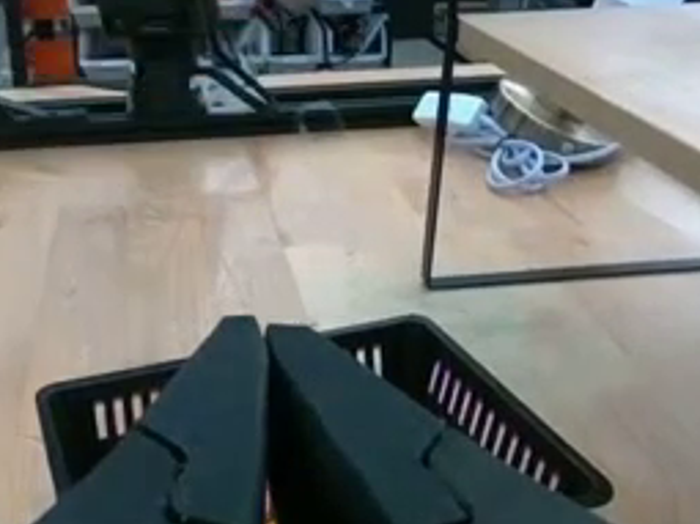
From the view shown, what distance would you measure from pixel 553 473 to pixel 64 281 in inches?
11.72

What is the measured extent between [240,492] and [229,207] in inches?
21.00

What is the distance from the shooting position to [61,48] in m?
2.426

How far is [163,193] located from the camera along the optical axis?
611 millimetres

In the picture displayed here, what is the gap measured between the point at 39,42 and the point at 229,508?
2622mm

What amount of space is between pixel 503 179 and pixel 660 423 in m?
0.255

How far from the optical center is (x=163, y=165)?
654 mm

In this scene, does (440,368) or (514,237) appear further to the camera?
(514,237)

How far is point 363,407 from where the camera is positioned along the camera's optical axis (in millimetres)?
81

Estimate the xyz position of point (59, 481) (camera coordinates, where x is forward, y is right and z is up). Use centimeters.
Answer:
(26.8, -9.0, -6.8)

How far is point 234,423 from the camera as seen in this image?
0.249 ft

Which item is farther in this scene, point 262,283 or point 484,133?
point 484,133

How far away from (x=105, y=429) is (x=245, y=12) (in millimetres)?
2070

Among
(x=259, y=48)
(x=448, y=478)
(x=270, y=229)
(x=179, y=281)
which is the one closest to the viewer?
(x=448, y=478)

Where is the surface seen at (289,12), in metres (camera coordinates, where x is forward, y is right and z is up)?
(2.257, -0.159, 0.640)

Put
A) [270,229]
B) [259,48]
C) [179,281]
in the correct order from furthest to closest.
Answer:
[259,48] > [270,229] > [179,281]

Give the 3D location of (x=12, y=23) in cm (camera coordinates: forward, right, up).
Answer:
(241.8, -97.8, 69.4)

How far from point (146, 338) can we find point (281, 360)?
362mm

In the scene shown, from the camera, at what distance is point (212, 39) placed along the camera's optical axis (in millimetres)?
712

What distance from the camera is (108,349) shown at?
42.8cm

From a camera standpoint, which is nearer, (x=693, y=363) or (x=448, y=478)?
(x=448, y=478)

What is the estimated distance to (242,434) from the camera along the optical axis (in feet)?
0.242

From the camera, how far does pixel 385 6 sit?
7.463ft
